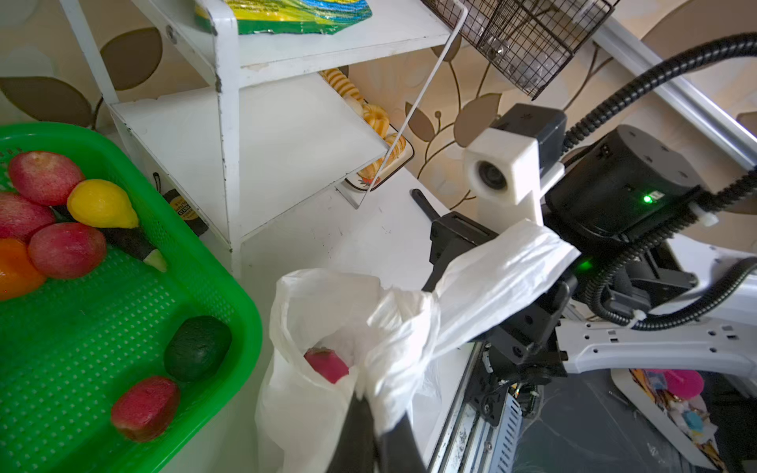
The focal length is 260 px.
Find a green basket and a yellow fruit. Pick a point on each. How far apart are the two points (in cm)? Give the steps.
Green basket: at (88, 332), depth ~ 30.7 cm
Yellow fruit: at (98, 201), depth ~ 30.1 cm
Gap across the image ~ 14.4 cm
Depth gap = 30.7 - 30.1 = 0.6 cm
Total distance = sqrt(gap across the image**2 + depth gap**2) = sqrt(14.4**2 + 0.6**2) = 14.4 cm
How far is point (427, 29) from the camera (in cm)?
28.0
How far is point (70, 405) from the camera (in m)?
0.276
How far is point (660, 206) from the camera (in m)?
0.167
